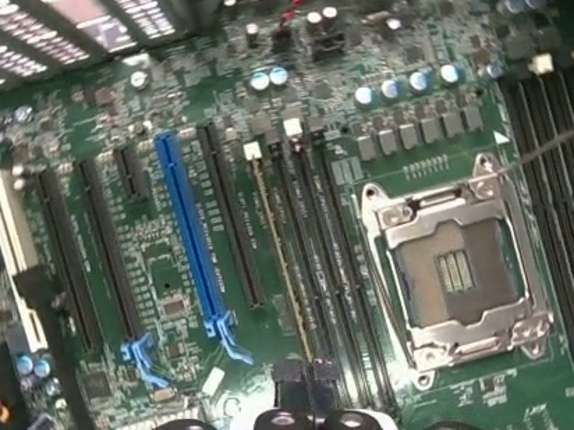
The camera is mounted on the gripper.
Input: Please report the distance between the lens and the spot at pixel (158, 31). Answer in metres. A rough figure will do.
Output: Roughly 0.24 metres.
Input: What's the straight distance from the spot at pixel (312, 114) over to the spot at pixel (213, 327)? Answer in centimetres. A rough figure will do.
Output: Roughly 11 centimetres.
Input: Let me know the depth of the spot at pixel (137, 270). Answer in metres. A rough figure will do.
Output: Roughly 0.27 metres.
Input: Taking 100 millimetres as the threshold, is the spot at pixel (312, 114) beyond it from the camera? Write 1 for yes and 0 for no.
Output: 1
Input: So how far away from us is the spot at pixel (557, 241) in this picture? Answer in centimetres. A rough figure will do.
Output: Roughly 27 centimetres.
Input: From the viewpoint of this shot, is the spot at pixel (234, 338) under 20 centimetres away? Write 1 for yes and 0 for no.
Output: 0
